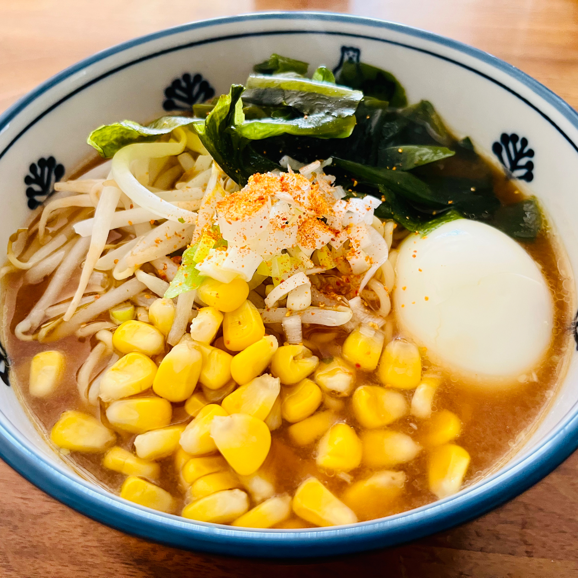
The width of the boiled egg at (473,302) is 3.8cm.
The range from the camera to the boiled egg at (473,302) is 19.3cm.
